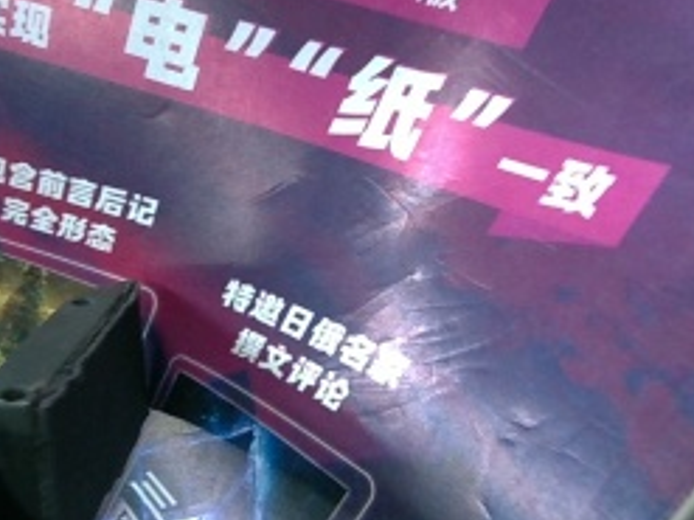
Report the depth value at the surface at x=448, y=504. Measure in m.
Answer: 0.087 m
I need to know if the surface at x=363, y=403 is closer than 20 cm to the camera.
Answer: yes
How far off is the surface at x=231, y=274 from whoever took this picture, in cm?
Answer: 9.9 cm
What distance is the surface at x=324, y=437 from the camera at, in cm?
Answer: 9.4 cm
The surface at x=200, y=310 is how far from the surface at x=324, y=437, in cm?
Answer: 3.0 cm
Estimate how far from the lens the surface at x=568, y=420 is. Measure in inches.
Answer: 3.3 in
